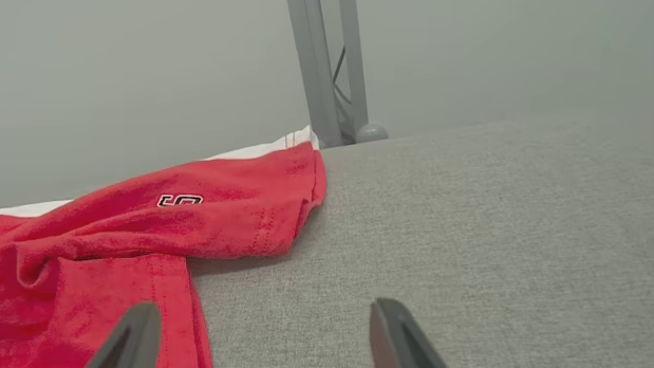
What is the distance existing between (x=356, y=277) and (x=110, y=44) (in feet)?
1.623

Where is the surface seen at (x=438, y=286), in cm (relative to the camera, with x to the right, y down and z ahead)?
(4.7, 4.4, 22.6)

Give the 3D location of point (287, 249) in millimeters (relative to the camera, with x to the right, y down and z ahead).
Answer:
(-19, 32, 256)

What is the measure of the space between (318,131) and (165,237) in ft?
1.398

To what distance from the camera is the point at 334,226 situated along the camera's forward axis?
281 millimetres

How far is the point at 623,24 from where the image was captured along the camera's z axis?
0.607 m

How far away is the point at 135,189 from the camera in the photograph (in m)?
0.303

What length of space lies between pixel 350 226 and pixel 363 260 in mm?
33

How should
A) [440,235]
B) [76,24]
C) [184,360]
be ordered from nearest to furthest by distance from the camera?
1. [184,360]
2. [440,235]
3. [76,24]

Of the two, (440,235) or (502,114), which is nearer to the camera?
(440,235)

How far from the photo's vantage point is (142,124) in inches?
25.52

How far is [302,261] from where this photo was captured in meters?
0.257

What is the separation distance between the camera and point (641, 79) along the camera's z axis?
633 millimetres

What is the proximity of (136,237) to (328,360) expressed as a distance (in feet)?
0.365

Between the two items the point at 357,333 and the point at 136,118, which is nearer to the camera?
the point at 357,333

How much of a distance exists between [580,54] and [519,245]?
454mm

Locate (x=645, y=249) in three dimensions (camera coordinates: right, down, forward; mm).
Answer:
(128, 27, 225)

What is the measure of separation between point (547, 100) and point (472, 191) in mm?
409

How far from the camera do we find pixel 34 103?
0.631m

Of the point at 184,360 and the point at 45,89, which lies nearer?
the point at 184,360

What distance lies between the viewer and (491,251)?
0.790 feet

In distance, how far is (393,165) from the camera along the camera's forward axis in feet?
1.110

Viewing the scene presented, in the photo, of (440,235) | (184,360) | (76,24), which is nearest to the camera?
(184,360)
